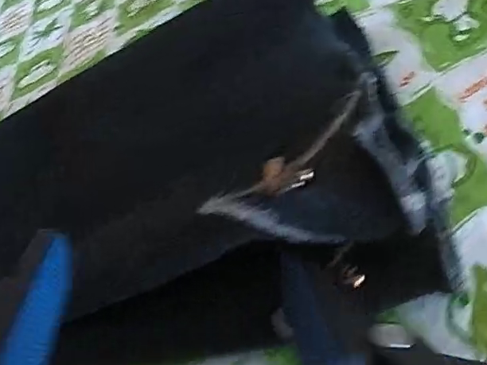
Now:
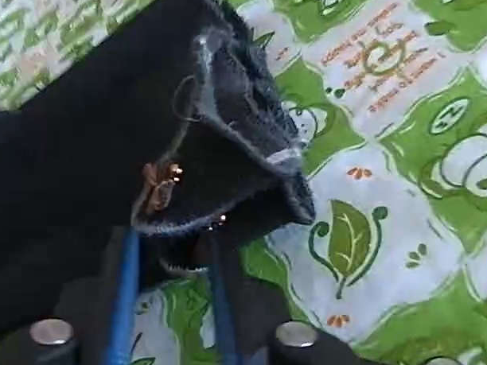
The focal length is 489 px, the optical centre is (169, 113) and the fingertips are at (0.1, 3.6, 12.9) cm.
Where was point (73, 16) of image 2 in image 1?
out of view
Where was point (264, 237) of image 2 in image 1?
[393, 300]
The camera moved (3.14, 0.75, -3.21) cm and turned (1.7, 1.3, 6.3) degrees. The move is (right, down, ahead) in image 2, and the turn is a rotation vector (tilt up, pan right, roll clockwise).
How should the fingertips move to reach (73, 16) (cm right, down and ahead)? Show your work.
In image 1: out of view, so can't triangulate
Depth: about 33.9 cm
Right of the camera: about -6.8 cm
Down from the camera: about -6.9 cm
Offset = (right, down, depth) - fingertips = (-6.8, -6.9, 33.9) - (0.1, 3.6, 12.9) = (-6.9, -10.5, 21.0) cm
If I closed now, would that point be between the fingertips? no
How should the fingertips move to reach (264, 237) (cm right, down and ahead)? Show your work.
In image 1: (393, 300)
Lens distortion: too large to triangulate
Depth: about 14.0 cm
Right of the camera: about 2.8 cm
Down from the camera: about 3.7 cm
Offset = (right, down, depth) - fingertips = (2.8, 3.7, 14.0) - (0.1, 3.6, 12.9) = (2.7, 0.1, 1.1) cm
If I closed now, would that point be between the fingertips? maybe
